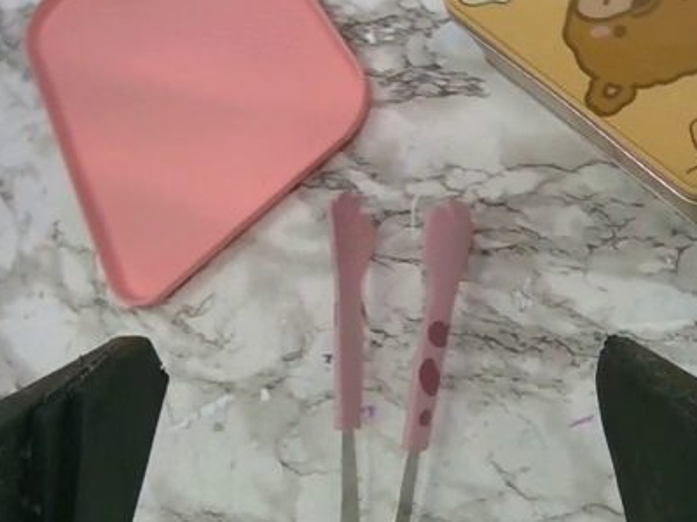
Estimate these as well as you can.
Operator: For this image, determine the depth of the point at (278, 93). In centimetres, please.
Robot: 48.7 cm or so.
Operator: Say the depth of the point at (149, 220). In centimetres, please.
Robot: It's 52.2 cm away.
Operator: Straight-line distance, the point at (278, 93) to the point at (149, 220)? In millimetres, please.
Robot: Around 125 mm.
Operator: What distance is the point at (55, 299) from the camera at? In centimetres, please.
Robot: Depth: 55.7 cm.
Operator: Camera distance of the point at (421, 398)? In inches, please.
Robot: The point at (421, 398) sits about 14.5 in away.
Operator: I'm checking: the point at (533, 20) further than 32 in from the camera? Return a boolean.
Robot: False
